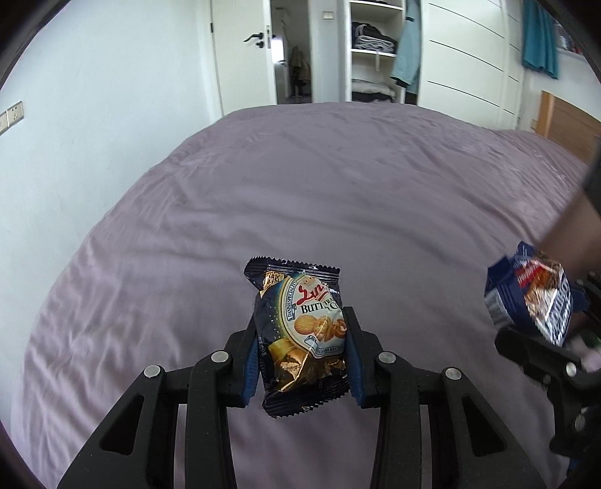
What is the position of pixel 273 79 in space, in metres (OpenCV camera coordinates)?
(-0.166, -1.010, 1.052)

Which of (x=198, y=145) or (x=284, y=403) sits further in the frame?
(x=198, y=145)

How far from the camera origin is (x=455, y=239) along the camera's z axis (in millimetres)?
216

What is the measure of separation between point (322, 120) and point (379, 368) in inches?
25.15

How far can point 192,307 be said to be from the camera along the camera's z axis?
0.166 m

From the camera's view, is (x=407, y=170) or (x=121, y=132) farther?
(x=121, y=132)

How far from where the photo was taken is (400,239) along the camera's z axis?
0.216 meters

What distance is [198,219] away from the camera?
0.810 feet

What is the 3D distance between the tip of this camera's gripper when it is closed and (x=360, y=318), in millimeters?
54

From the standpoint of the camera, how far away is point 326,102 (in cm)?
79.1

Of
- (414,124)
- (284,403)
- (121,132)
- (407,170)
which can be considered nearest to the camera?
(284,403)

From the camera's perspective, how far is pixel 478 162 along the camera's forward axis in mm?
374

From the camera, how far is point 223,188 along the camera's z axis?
11.71 inches

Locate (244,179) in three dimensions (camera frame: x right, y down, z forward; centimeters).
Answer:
(-8.3, -10.7, 31.4)

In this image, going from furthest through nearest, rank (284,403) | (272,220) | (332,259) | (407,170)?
(407,170) → (272,220) → (332,259) → (284,403)

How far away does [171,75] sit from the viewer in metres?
0.971

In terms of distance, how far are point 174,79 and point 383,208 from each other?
5.269ft

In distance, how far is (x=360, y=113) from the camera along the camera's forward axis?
63.5 cm

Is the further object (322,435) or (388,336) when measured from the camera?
(388,336)

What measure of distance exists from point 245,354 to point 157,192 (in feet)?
1.138

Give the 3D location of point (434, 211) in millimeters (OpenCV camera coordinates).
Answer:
(165, -53, 250)

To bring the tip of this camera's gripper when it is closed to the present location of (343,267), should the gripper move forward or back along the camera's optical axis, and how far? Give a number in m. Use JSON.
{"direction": "forward", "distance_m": 0.064}

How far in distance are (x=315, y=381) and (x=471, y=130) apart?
0.988 metres

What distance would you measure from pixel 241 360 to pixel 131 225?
0.944 ft

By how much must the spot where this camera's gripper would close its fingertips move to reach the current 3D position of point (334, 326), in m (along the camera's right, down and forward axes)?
(0.012, -0.008, -0.048)

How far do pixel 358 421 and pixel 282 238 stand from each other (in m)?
0.168

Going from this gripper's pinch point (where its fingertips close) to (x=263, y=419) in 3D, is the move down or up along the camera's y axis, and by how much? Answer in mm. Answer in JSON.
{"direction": "down", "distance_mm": 64}
